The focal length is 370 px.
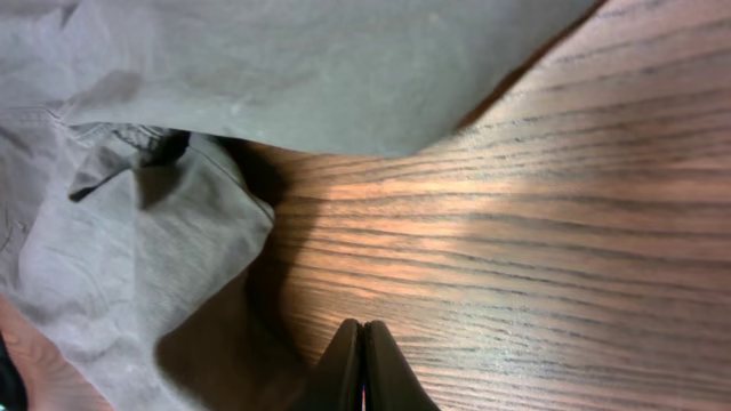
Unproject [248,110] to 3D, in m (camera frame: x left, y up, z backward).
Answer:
(0.046, 0.038, -0.149)

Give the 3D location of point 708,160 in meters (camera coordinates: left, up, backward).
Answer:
(-0.100, 0.012, -0.105)

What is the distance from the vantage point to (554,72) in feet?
0.385

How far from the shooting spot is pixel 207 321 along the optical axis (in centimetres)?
18.7

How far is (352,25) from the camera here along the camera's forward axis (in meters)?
0.139

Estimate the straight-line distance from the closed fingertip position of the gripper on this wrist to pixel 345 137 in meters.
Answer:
0.078

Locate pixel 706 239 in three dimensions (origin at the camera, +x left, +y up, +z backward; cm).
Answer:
(-10.4, -1.1, -11.0)

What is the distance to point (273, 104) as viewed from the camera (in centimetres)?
14.7

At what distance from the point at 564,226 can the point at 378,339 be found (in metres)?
0.086

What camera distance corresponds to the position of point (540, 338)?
143mm

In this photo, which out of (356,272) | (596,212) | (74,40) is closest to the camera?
(596,212)

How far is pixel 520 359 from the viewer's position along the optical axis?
0.149m

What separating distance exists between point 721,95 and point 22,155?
0.407m

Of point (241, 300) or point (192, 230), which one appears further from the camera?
point (241, 300)

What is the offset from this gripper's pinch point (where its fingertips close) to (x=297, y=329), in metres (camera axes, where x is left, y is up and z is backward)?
(0.036, -0.035, -0.112)

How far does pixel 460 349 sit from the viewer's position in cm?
16.1

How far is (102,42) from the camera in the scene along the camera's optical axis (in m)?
0.208

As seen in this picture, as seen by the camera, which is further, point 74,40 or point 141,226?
point 74,40

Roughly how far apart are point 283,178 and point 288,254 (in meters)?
0.041

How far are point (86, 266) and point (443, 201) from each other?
11.34 inches

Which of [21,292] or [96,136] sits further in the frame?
[21,292]

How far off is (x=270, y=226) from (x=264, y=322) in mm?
85

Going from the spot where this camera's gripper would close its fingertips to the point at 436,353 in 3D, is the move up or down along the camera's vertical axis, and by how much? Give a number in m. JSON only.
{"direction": "down", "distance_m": 0.033}

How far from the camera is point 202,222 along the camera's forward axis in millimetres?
161

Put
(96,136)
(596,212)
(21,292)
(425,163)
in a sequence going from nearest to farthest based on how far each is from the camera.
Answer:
(596,212), (425,163), (96,136), (21,292)

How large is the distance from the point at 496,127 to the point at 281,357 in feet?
0.553

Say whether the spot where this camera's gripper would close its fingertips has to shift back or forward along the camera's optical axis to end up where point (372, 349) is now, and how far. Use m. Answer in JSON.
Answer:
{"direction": "back", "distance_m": 0.021}
